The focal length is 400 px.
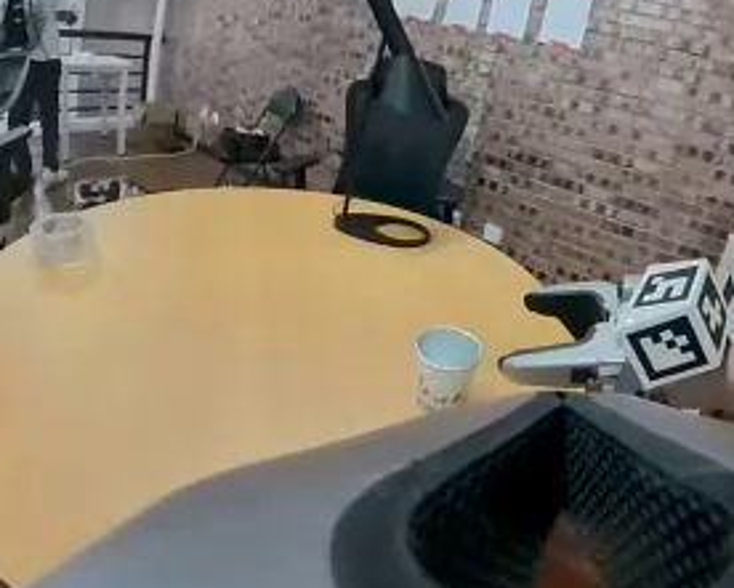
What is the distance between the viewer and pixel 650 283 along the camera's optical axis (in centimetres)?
27.2

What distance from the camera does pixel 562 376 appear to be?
0.321 meters

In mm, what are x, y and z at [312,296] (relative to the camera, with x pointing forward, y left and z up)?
(687, 86, -5)

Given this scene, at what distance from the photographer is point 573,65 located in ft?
4.451

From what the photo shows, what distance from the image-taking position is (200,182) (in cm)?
310.8

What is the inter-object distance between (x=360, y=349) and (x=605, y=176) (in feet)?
4.600

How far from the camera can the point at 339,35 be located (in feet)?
7.416

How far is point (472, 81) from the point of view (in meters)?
1.727

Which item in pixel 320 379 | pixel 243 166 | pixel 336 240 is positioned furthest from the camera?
pixel 243 166

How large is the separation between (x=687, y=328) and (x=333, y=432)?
36.7cm

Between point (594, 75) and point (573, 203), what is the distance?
22.92 inches

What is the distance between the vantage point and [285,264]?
2.512 feet

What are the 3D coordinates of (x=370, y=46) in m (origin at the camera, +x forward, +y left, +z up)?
(2.108, 0.074, 1.371)

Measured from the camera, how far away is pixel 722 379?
24.7 cm

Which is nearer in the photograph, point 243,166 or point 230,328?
point 230,328

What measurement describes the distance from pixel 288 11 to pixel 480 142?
5.891 ft

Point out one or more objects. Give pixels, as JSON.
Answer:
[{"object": "cup", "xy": [453, 365]}]

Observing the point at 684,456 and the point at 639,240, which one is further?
the point at 639,240
